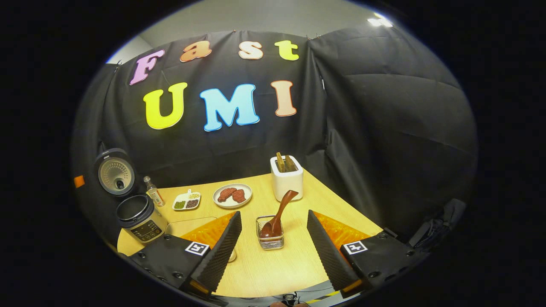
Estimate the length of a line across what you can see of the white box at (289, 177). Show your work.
Physical span: about 12.6 cm
Edges: (271, 179), (303, 176)
Apparent span = sqrt((303 - 271)^2 + (179 - 176)^2) = 32 px
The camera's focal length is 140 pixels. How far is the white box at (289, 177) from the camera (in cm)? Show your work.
Depth = focal length * physical span / apparent span = 140 * 12.6 / 32 = 55.1 cm
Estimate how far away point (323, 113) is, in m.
0.998
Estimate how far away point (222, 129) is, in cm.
80.2
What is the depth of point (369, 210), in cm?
73.7
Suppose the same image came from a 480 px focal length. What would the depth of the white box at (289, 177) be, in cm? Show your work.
Depth = focal length * physical span / apparent span = 480 * 12.6 / 32 = 189.0 cm
